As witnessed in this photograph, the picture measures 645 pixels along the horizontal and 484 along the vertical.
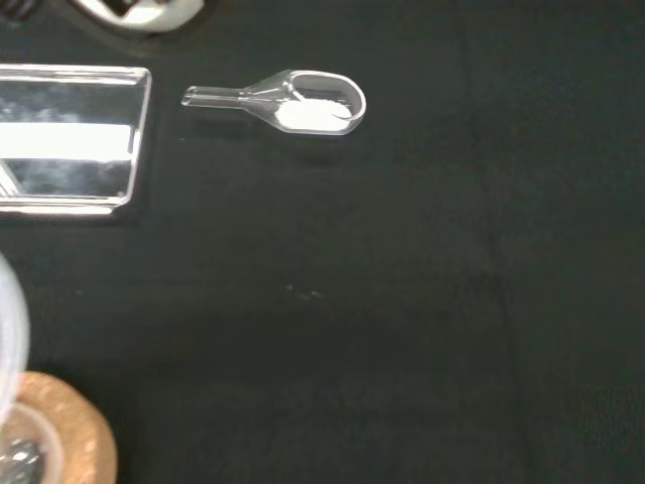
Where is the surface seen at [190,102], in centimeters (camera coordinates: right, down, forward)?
(-8.1, -8.5, 37.3)

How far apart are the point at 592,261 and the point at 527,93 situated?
118 mm

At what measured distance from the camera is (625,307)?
0.322 m

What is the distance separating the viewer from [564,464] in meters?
0.285

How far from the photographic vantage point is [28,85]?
0.373 meters

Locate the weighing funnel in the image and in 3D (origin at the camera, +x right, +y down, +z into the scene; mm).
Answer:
(301, 102), at (-14, -83, 365)

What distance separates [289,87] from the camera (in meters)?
0.363

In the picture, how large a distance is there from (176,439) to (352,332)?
96 millimetres

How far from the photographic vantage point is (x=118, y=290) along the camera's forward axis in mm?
315

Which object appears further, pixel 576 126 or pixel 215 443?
pixel 576 126

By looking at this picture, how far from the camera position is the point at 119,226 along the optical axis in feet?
1.088

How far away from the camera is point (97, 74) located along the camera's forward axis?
0.378m

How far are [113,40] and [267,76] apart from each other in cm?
10.1

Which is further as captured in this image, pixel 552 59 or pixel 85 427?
pixel 552 59

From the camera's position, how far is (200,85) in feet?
1.243

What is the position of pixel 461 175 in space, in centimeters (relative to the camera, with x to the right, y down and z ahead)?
(7.8, -3.9, 35.6)

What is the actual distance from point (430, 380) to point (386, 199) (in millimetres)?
104

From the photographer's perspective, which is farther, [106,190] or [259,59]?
[259,59]
